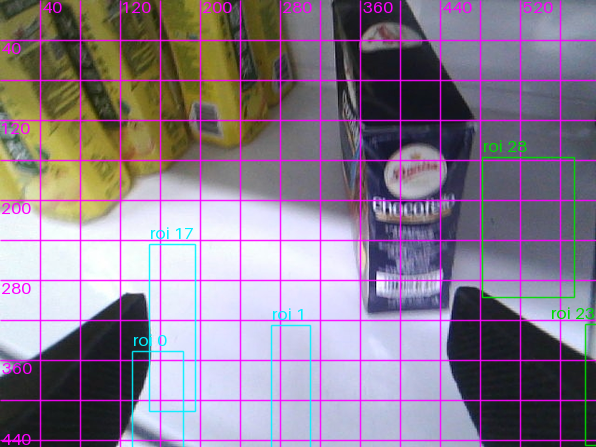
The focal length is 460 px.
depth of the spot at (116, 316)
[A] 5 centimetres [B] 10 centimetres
B
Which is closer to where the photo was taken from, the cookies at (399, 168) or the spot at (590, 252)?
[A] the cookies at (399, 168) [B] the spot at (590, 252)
A
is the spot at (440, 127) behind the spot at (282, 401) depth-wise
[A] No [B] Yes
A
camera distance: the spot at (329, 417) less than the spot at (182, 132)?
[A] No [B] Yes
B
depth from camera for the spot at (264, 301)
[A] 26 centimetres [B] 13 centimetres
A
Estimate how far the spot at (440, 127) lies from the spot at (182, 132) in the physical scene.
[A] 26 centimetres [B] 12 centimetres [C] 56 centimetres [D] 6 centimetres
A
